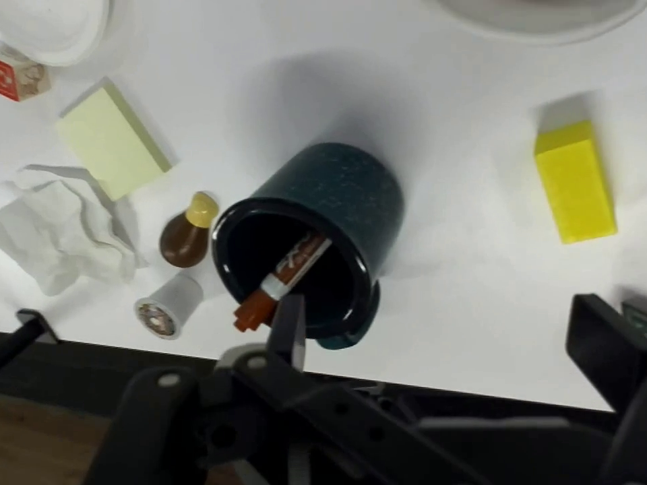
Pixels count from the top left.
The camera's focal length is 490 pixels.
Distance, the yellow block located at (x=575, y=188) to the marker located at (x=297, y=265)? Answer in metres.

Around 0.164m.

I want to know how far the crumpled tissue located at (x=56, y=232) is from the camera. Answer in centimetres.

About 48.4cm.

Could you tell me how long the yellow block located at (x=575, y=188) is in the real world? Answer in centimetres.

Probably 6.4cm.

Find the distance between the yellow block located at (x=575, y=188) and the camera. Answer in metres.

Depth: 0.266m.

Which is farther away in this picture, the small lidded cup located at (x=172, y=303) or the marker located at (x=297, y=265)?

It would be the small lidded cup.

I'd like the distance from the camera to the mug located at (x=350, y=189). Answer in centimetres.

Around 29.0cm.

